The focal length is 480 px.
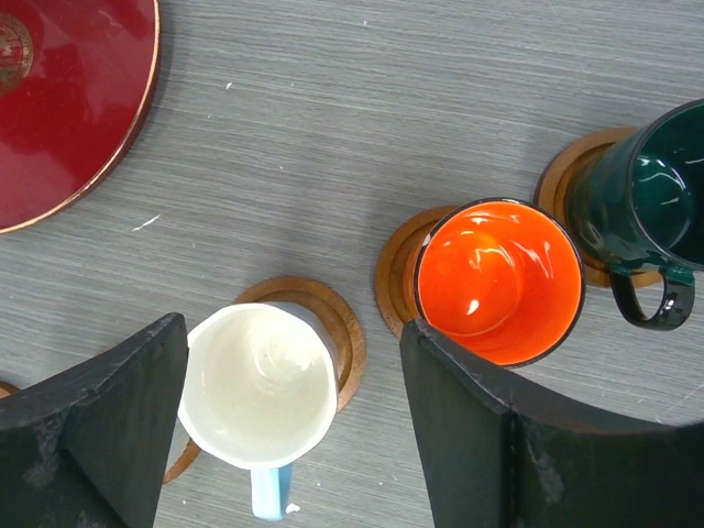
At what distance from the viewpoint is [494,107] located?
1.165ft

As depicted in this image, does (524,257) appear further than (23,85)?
No

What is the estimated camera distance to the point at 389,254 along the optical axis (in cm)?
34.2

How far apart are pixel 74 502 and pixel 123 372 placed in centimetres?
2.7

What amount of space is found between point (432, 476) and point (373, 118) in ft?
0.942

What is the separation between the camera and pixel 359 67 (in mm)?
357

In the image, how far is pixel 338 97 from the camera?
35.6 centimetres

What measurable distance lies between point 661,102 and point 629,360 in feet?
0.593

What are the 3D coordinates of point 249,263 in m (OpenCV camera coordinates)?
(-0.078, -0.001, 0.353)

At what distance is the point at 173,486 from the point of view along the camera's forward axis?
34.7cm

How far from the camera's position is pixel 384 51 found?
35.7cm

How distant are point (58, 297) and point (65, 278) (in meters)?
0.016

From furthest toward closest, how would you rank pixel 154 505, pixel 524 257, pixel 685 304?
1. pixel 524 257
2. pixel 685 304
3. pixel 154 505

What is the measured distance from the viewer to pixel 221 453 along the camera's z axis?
228 mm

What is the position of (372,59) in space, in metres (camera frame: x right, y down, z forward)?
(0.014, -0.152, 0.357)

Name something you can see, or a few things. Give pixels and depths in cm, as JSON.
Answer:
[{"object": "dark teal cup", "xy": [689, 182], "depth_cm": 32.6}, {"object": "orange cup", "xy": [499, 281], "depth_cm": 33.7}, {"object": "light blue cup", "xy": [260, 385], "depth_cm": 24.7}]

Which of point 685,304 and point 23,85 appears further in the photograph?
point 23,85

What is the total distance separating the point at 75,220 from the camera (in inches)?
13.97
